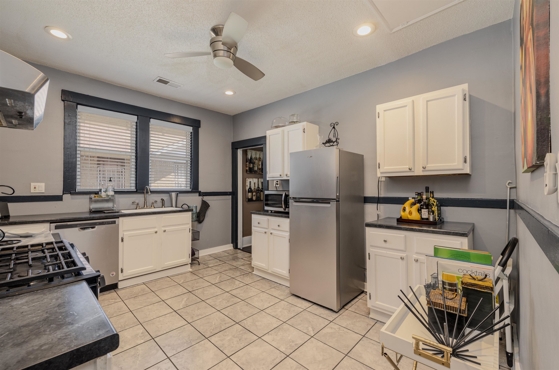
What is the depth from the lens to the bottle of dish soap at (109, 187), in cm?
335.9
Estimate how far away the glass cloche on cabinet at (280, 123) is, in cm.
384.6
